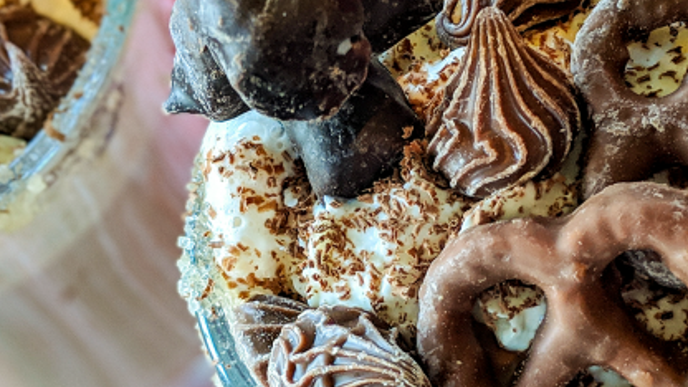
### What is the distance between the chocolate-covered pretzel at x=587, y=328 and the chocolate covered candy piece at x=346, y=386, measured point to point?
Around 3.1 cm

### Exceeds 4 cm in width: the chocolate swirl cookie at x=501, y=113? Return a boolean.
False

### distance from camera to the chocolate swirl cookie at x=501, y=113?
Around 19.8 cm

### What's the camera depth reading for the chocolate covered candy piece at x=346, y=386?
Around 19.7 cm

